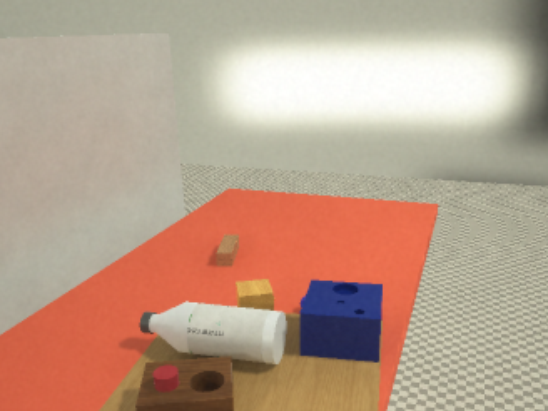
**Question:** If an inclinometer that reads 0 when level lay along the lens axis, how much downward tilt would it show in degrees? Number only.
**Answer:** 18

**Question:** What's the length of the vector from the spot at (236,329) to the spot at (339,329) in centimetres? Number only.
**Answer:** 13.6

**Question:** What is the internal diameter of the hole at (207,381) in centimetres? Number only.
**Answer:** 4.1

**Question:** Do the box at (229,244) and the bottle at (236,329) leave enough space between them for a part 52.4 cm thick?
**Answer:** no

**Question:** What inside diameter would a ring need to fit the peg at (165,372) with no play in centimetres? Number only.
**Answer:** 2.8

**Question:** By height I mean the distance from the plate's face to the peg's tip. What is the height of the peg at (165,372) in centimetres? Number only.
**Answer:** 1.7

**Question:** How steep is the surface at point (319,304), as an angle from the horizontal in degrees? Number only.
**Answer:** 0

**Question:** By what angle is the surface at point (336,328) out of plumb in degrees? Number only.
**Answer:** 0

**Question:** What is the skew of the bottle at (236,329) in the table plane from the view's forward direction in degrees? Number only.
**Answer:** 74

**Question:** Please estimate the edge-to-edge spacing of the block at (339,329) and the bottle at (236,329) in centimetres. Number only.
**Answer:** 2.2

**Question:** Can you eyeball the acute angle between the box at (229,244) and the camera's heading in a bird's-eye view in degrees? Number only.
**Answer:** 5

